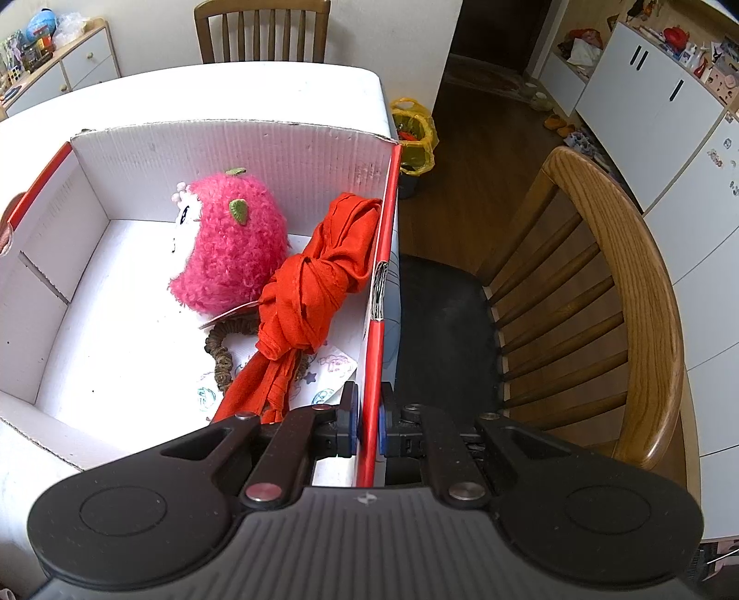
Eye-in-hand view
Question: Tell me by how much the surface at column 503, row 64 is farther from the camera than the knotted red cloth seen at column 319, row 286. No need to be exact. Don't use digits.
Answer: One hundred fifty-nine centimetres.

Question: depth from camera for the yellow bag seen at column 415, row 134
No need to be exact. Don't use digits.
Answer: One hundred sixteen centimetres.

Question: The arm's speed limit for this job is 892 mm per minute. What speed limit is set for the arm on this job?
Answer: The arm's speed limit is 892 mm per minute.

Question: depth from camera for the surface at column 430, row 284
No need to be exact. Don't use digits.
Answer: Sixty-three centimetres.

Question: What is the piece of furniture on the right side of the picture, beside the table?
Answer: A wooden chair with a black seat

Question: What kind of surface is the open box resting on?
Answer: A white tabletop

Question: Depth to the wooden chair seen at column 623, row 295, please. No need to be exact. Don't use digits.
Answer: Thirty-two centimetres.

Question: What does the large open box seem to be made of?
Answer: It seems to be made of cardboard.

